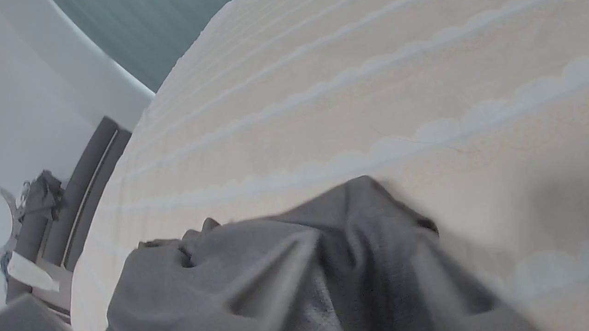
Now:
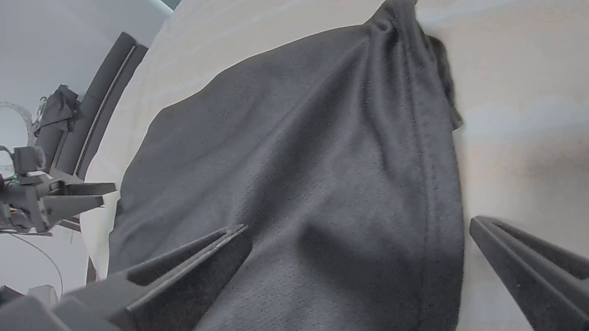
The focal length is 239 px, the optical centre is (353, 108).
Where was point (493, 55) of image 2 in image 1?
[534, 186]
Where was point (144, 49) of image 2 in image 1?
[126, 135]
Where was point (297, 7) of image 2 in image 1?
[278, 116]
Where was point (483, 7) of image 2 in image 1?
[506, 114]
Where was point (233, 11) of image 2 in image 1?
[209, 112]
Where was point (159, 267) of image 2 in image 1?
on the gripper
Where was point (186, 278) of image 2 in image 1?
on the gripper
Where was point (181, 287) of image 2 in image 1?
on the gripper
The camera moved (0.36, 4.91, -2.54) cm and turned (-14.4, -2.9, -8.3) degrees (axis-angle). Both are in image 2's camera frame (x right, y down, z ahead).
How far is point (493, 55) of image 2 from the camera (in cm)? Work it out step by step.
Match in image 1: (534, 186)
Lens distortion: too large to triangulate
Depth by eye ≈ 11.1 cm
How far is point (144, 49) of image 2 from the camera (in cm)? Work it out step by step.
Match in image 1: (126, 135)
Lens distortion: too large to triangulate
Depth by eye ≈ 159.6 cm
